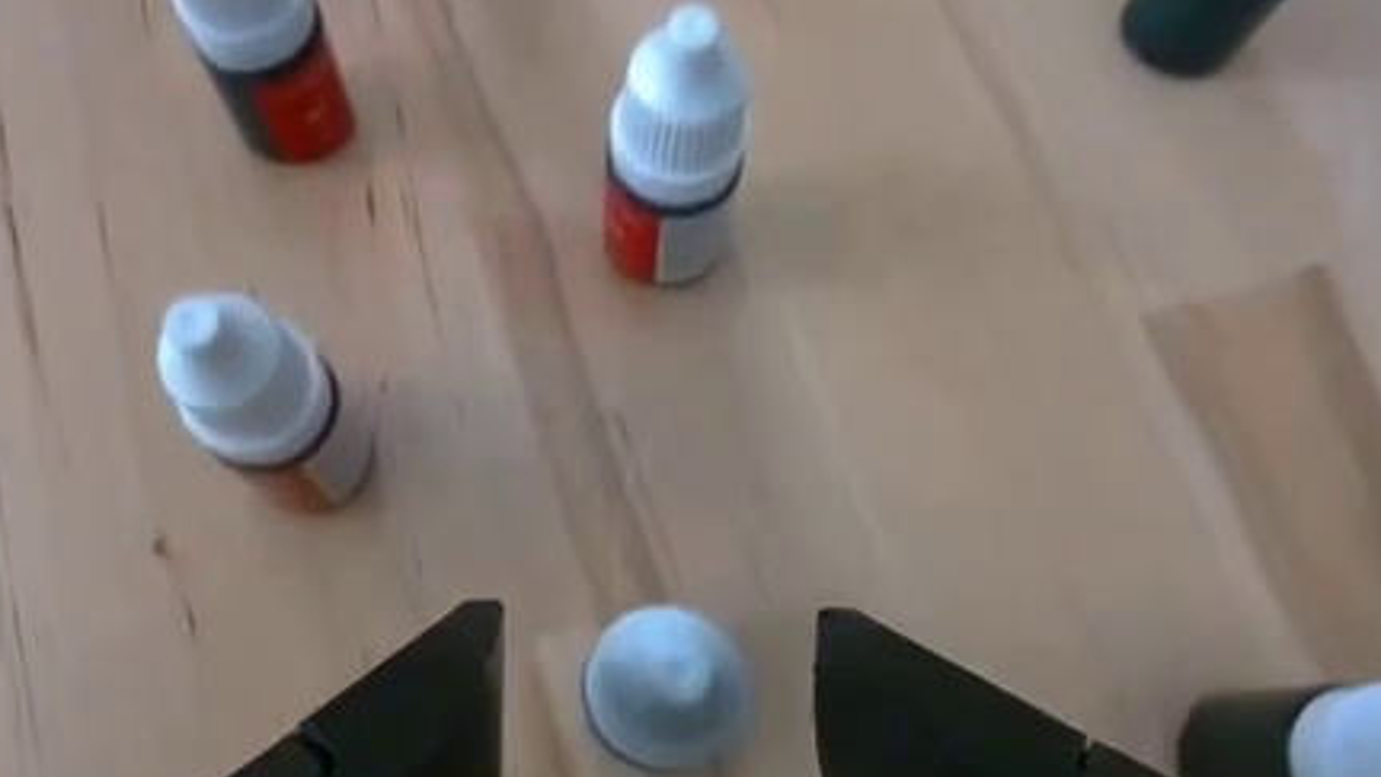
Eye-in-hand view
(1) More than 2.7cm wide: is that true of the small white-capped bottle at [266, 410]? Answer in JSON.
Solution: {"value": false}
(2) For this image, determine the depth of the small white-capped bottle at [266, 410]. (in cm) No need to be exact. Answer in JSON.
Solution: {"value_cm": 12}
